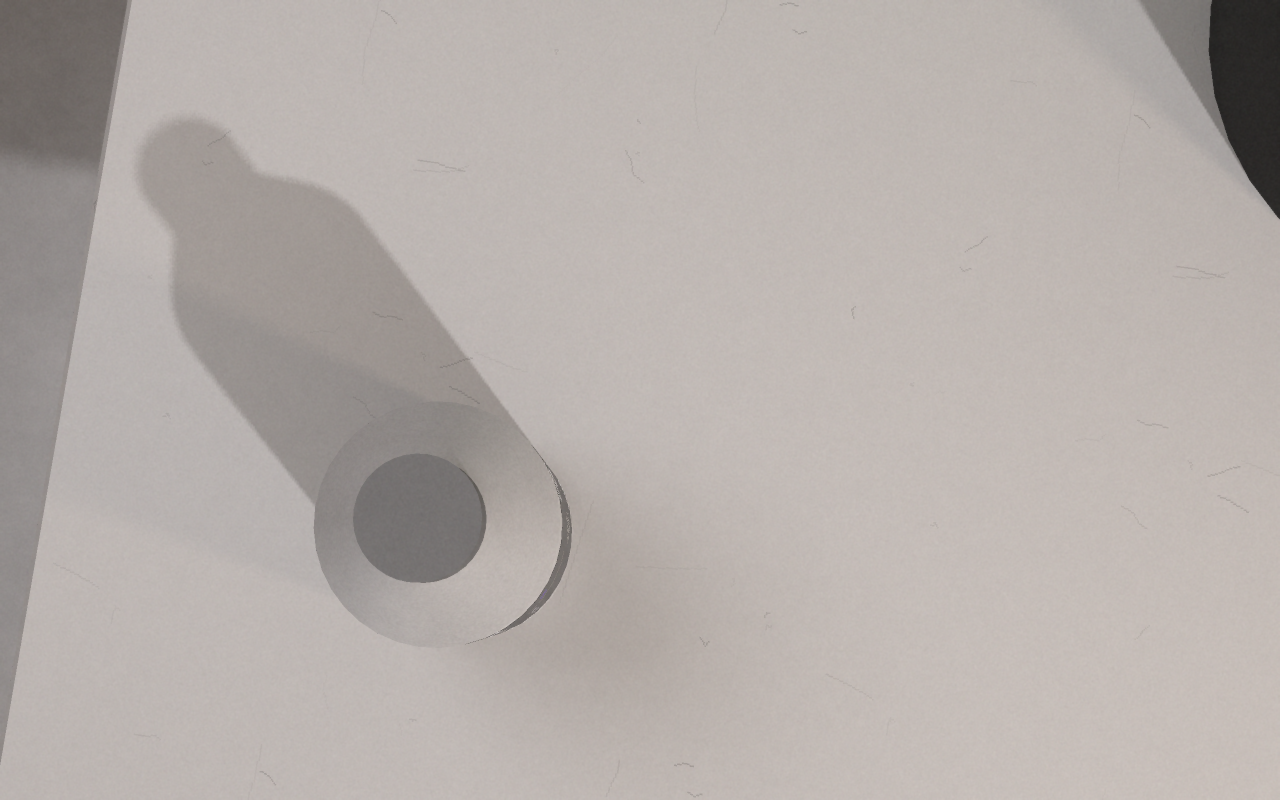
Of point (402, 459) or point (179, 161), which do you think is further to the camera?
point (179, 161)

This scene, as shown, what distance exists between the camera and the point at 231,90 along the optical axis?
1.958 feet

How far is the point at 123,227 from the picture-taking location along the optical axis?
593mm

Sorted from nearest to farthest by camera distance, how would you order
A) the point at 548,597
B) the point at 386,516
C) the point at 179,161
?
the point at 386,516 < the point at 548,597 < the point at 179,161

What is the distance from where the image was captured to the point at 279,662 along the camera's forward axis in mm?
580

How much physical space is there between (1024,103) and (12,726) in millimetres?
363

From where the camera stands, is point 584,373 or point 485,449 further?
point 584,373

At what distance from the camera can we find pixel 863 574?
0.582 metres

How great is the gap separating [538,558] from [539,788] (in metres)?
0.122

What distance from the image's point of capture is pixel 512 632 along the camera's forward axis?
22.86 inches

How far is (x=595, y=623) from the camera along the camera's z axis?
58.1cm

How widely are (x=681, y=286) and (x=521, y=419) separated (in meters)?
0.064

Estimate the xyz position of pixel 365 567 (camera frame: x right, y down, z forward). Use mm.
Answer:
(-67, 41, 468)

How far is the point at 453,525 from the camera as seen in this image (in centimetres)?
44.6

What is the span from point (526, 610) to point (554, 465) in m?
0.093

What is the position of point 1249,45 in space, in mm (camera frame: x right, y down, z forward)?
(177, -103, 557)

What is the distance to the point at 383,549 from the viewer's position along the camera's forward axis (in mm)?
445

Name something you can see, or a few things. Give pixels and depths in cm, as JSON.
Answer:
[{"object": "bottle", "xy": [441, 526], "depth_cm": 44.6}]
